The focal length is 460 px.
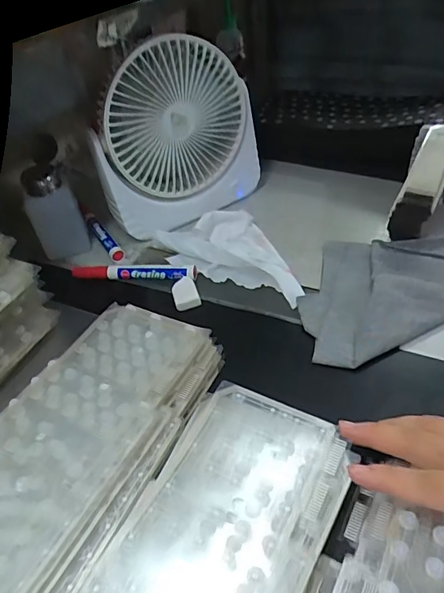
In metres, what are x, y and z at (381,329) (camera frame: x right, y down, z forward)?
(0.139, 0.028, 0.398)

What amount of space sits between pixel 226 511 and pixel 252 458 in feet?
0.129

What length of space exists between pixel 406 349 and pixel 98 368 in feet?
0.858

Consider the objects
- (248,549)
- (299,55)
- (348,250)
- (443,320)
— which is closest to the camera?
(248,549)

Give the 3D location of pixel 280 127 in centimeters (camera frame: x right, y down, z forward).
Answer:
(8.2, -23.8, 64.8)

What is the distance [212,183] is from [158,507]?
1.268ft

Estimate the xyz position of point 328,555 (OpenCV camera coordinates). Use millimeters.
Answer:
(66, 161, 285)

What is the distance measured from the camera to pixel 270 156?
2.210 feet

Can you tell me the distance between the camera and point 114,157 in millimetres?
491

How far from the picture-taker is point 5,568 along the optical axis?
0.273 metres

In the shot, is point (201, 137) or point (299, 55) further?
point (299, 55)

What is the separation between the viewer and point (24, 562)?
27.3cm

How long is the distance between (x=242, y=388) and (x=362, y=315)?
0.452ft

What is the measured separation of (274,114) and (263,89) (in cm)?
7.8

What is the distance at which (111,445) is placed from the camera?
1.061 feet

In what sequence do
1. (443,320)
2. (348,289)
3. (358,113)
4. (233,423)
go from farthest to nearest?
(358,113)
(348,289)
(443,320)
(233,423)

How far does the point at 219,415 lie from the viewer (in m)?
0.340

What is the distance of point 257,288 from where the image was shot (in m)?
0.475

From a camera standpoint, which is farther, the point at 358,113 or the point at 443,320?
the point at 358,113

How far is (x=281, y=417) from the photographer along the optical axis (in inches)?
12.99

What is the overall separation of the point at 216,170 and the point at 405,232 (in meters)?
0.231

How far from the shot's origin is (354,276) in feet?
1.516
